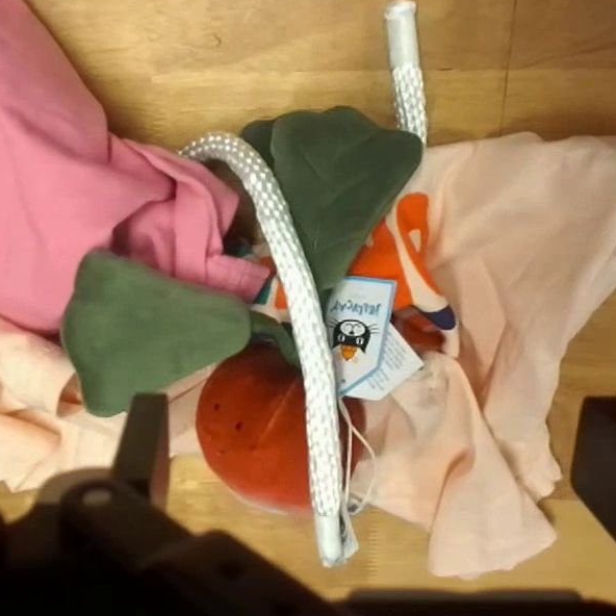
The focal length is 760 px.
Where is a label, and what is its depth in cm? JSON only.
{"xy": [366, 303], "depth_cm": 33.7}
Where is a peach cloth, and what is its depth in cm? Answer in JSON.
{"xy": [519, 240], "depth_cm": 34.7}
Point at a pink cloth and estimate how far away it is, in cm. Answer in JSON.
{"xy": [9, 167], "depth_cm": 31.5}
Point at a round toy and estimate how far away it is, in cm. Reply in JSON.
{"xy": [249, 431], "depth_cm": 34.3}
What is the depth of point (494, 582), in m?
0.450
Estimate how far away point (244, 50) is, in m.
0.362
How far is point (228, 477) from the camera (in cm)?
35.3
